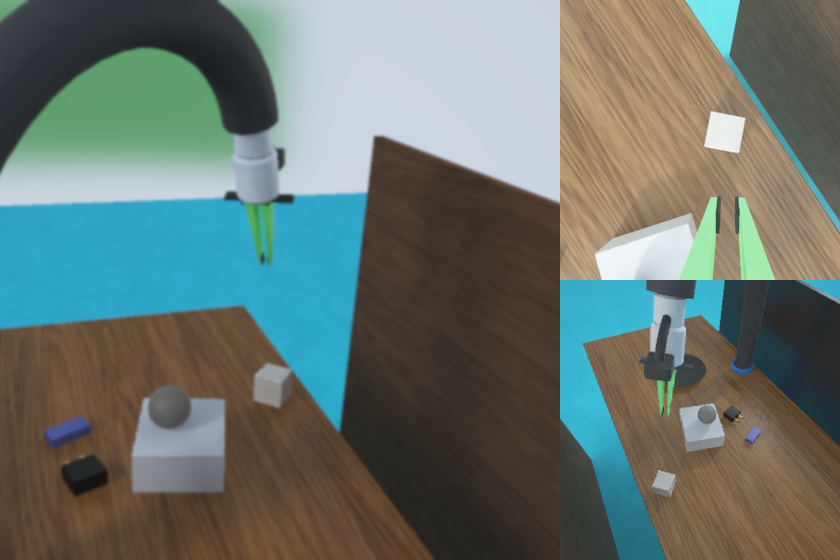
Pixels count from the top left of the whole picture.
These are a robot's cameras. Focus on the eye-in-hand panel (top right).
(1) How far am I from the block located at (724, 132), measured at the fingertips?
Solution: Around 21.2 cm, I'd say.
